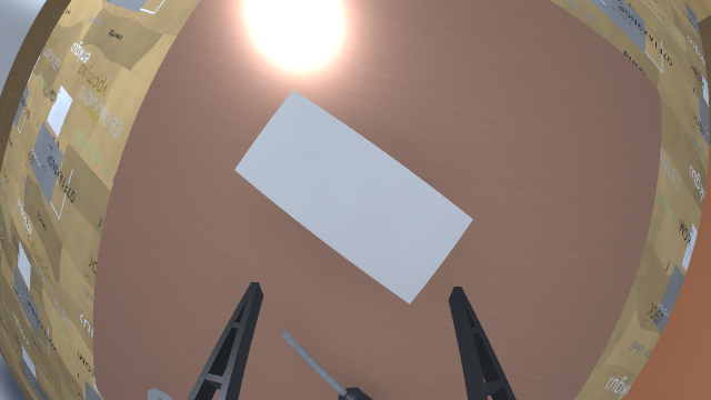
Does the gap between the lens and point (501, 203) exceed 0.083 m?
yes

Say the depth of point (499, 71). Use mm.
Estimated at 124 mm.

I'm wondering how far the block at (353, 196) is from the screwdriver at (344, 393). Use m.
I get 0.099 m.

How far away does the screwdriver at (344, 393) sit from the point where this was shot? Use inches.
About 4.5 in from the camera.

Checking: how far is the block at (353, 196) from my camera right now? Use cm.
Close to 8.6 cm.

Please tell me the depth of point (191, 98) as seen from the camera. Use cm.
Estimated at 13.3 cm.

